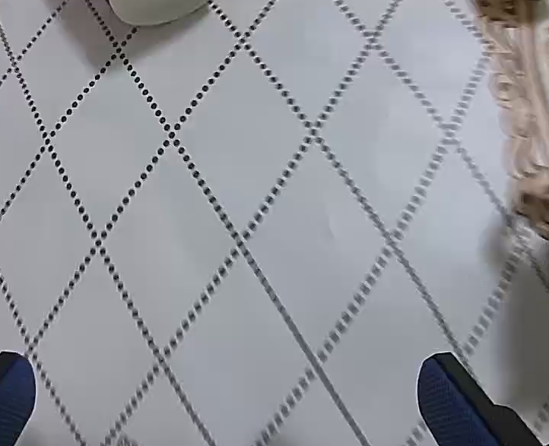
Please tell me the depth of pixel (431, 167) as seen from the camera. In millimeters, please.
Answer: 219 mm.
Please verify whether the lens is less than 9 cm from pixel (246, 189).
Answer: no
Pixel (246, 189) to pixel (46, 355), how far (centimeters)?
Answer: The distance is about 12.8 cm.
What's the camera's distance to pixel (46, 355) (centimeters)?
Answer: Pixel (46, 355) sits about 20.4 cm away.
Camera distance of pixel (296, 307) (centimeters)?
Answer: I'd say 20.7 cm.
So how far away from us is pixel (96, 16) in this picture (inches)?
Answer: Somewhere near 9.6 in.
